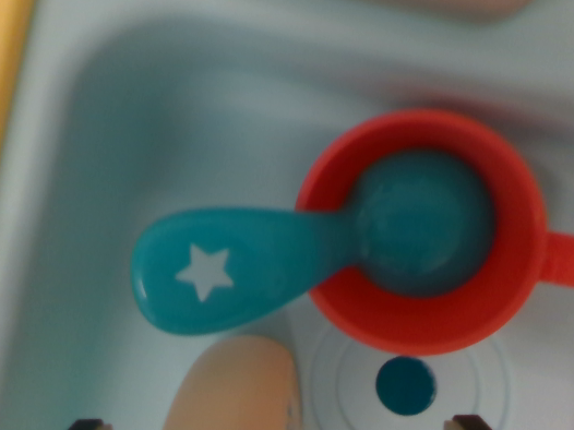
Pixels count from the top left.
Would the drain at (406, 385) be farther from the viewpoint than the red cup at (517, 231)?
Yes

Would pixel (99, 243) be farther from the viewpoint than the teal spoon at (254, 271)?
Yes

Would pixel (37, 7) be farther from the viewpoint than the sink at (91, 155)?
No

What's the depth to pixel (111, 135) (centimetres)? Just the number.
17.0

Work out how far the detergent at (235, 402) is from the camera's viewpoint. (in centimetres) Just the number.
15.2

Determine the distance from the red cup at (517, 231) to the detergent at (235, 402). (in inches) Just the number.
3.1

